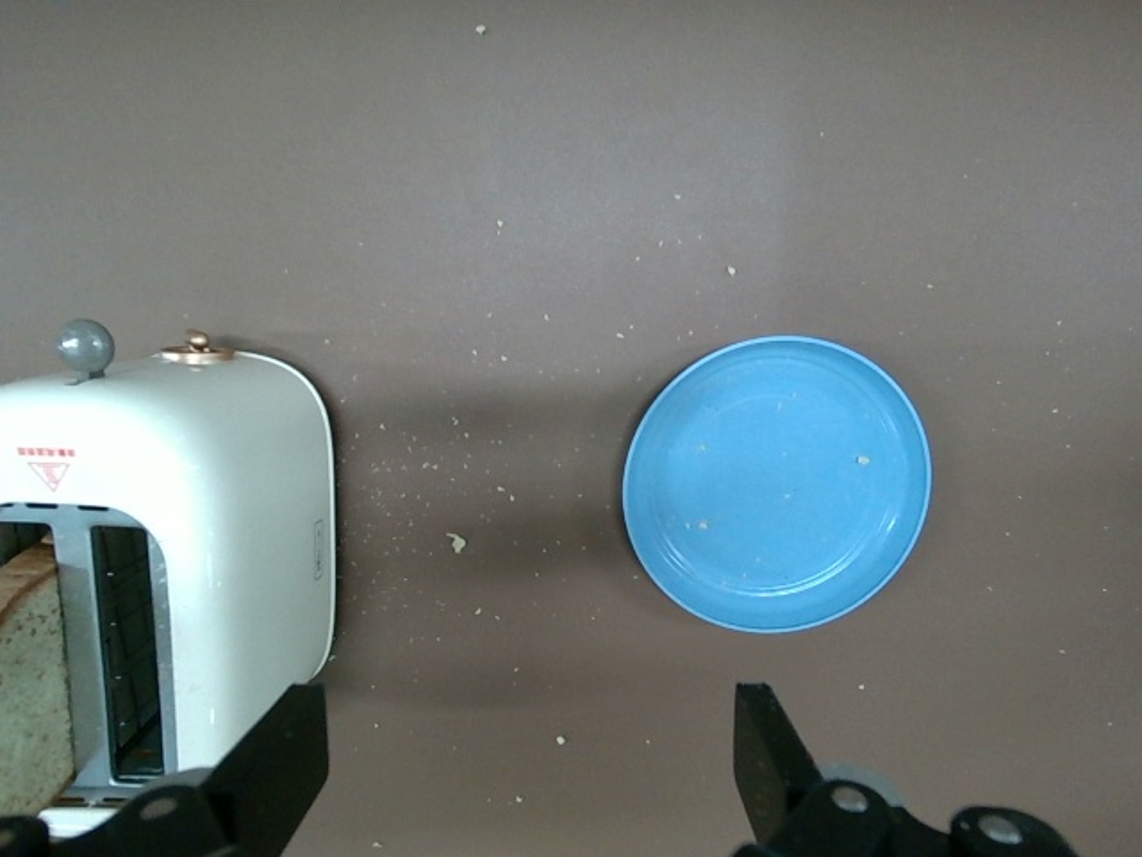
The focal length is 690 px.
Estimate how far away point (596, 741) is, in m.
0.505
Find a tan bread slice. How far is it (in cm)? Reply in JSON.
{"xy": [38, 768], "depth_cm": 30.1}
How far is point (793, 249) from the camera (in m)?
0.437
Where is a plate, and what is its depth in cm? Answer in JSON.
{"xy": [778, 474], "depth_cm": 46.1}
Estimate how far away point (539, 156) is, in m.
0.423
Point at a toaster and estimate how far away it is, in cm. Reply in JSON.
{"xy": [172, 472], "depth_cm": 29.6}
